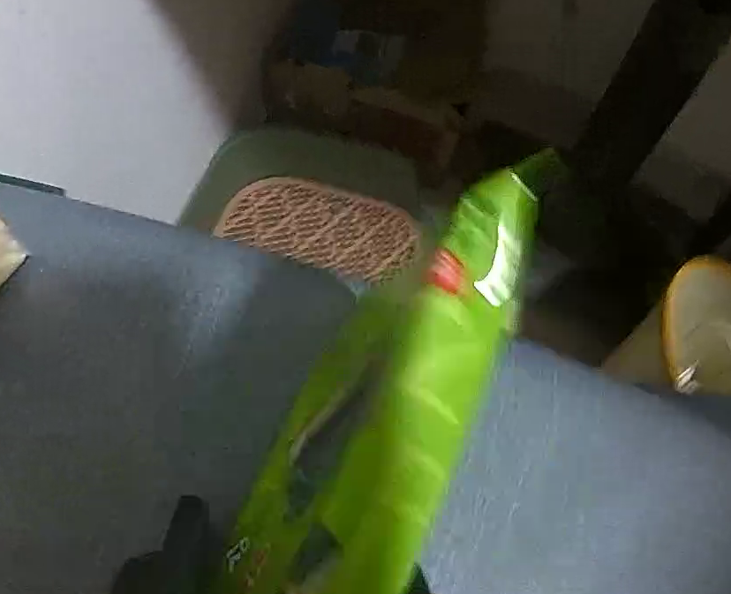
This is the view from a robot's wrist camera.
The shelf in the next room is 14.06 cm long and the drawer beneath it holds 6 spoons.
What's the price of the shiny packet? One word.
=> Unknown
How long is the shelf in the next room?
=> 14.06 cm
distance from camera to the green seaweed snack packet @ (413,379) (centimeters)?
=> 7.9
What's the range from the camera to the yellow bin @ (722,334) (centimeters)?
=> 66.0
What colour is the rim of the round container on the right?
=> Orange-yellow
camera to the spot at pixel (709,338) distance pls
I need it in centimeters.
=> 66.4
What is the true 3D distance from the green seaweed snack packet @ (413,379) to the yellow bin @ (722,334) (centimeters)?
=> 77.4
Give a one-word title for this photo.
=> Packet
